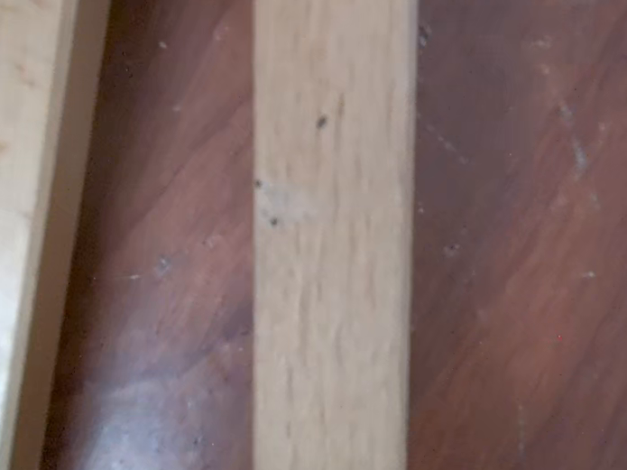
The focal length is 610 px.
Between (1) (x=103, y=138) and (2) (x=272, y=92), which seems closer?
(2) (x=272, y=92)

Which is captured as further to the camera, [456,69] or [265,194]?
[456,69]

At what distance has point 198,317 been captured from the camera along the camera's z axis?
10.7 centimetres

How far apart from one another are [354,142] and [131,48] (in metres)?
0.06

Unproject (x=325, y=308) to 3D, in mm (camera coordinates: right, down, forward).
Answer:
(1, 8, 70)

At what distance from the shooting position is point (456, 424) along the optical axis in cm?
10.7

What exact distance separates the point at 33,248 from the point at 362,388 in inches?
1.98

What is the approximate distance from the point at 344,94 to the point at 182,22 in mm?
50

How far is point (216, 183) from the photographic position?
0.351 ft

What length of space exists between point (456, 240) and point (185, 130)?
51 mm

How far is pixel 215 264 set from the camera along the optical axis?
0.351ft

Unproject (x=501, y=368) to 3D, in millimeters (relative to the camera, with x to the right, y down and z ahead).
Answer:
(34, 22, 107)

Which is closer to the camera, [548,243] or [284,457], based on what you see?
[284,457]

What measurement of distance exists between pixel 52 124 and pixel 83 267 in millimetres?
29

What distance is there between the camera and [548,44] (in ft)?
0.35

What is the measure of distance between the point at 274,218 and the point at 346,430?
2.4cm

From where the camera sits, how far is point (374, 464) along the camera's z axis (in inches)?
2.76

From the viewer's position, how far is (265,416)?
0.07 m

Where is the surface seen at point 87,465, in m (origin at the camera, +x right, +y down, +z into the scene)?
(-0.039, 0.037, 0.106)

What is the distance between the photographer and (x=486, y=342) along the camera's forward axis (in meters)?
0.11

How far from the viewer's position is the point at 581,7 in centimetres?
10.8
